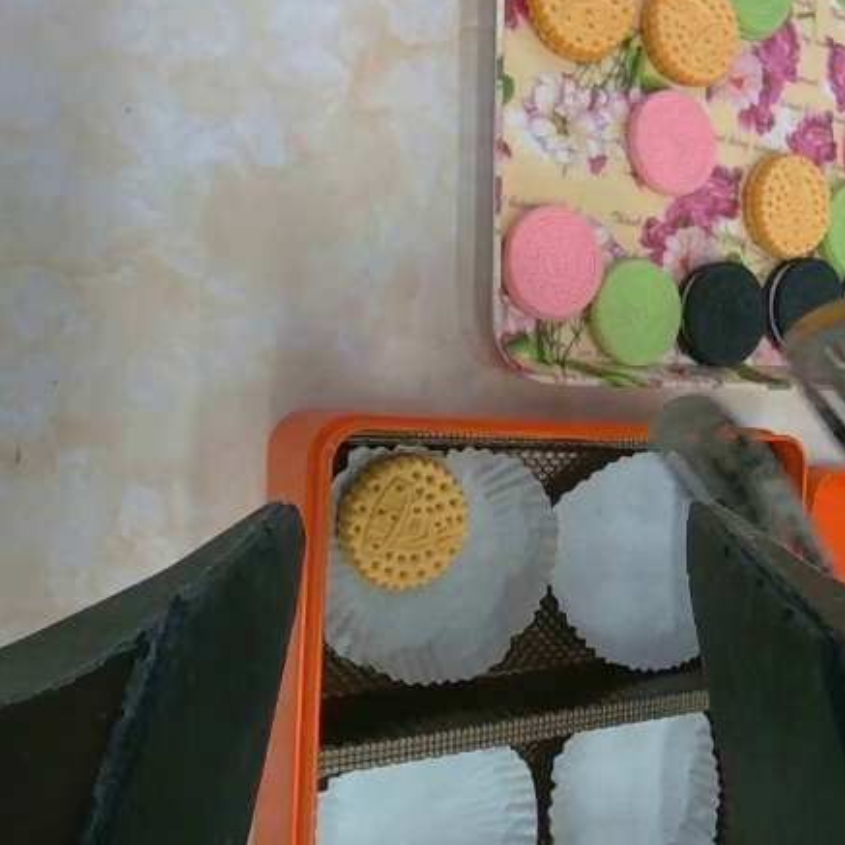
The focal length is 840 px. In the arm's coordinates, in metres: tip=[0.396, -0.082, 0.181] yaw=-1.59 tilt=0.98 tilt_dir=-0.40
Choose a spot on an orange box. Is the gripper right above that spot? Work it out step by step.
Orange box: pixel (310, 436)
Spot straight below the gripper: (307, 481)
Error right in the picture ≈ 0.003 m
Error up in the picture ≈ 0.013 m
Picture right, in the arm's axes = (cos(yaw), sin(yaw)) = (cos(-1.59), sin(-1.59)) = (-0.019, -1.000)
Picture up, in the arm's axes = (-sin(yaw), cos(yaw)) = (1.000, -0.019)
Move = error right × picture right + error up × picture up = 0.003 × (-0.019, -1.000) + 0.013 × (1.000, -0.019) = (0.013, -0.003) m
Target = tip + move = (0.396, -0.082) + (0.013, -0.003) = (0.409, -0.085) m
Length of the move = √(0.013² + (-0.003)²) = 0.013 m
Lined up (within 0.02 m)? 0.013 < 0.02, so yes
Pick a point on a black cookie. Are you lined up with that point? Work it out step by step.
Black cookie: pixel (726, 304)
Spot straight below the gripper: (307, 481)
Error right in the picture ≈ 0.194 m
Error up in the picture ≈ 0.069 m
Picture right, in the arm's axes = (cos(yaw), sin(yaw)) = (cos(-1.59), sin(-1.59)) = (-0.019, -1.000)
Picture up, in the arm's axes = (-sin(yaw), cos(yaw)) = (1.000, -0.019)
Move = error right × picture right + error up × picture up = 0.194 × (-0.019, -1.000) + 0.069 × (1.000, -0.019) = (0.065, -0.195) m
Target = tip + move = (0.396, -0.082) + (0.065, -0.195) = (0.461, -0.277) m
Length of the move = √(0.065² + (-0.195)²) = 0.206 m
Lined up (within 0.02 m)? 0.206 ≥ 0.02, so no
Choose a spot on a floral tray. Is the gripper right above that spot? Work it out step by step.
Floral tray: pixel (805, 82)
Spot straight below the gripper: (307, 481)
Error right in the picture ≈ 0.253 m
Error up in the picture ≈ 0.182 m
Picture right, in the arm's axes = (cos(yaw), sin(yaw)) = (cos(-1.59), sin(-1.59)) = (-0.019, -1.000)
Picture up, in the arm's axes = (-sin(yaw), cos(yaw)) = (1.000, -0.019)
Move = error right × picture right + error up × picture up = 0.253 × (-0.019, -1.000) + 0.182 × (1.000, -0.019) = (0.177, -0.256) m
Target = tip + move = (0.396, -0.082) + (0.177, -0.256) = (0.573, -0.338) m
Length of the move = √(0.177² + (-0.256)²) = 0.311 m
Lined up (within 0.02 m)? 0.311 ≥ 0.02, so no
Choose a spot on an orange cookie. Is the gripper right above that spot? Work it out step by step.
Orange cookie: pixel (691, 24)
Spot straight below the gripper: (307, 481)
Error right in the picture ≈ 0.170 m
Error up in the picture ≈ 0.186 m
Picture right, in the arm's axes = (cos(yaw), sin(yaw)) = (cos(-1.59), sin(-1.59)) = (-0.019, -1.000)
Picture up, in the arm's axes = (-sin(yaw), cos(yaw)) = (1.000, -0.019)
Move = error right × picture right + error up × picture up = 0.170 × (-0.019, -1.000) + 0.186 × (1.000, -0.019) = (0.183, -0.174) m
Target = tip + move = (0.396, -0.082) + (0.183, -0.174) = (0.579, -0.256) m
Length of the move = √(0.183² + (-0.174)²) = 0.253 m
Lined up (within 0.02 m)? 0.253 ≥ 0.02, so no
